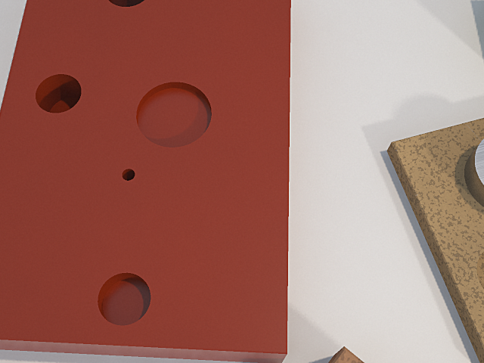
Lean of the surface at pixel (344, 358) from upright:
89 deg
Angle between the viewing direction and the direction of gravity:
24 deg
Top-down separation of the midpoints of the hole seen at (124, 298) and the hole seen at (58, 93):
9.6 cm
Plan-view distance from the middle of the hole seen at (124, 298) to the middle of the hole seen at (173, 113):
8.0 cm
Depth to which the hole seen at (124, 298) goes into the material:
0.9 cm
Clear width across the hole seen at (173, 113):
3.2 cm
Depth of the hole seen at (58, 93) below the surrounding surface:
1.9 cm
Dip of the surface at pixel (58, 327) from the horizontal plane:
0 deg
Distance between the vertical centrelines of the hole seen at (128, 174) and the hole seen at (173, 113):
3.3 cm
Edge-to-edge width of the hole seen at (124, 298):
2.0 cm
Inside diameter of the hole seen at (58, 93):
2.0 cm
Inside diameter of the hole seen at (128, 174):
0.5 cm
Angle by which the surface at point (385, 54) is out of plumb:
90 deg
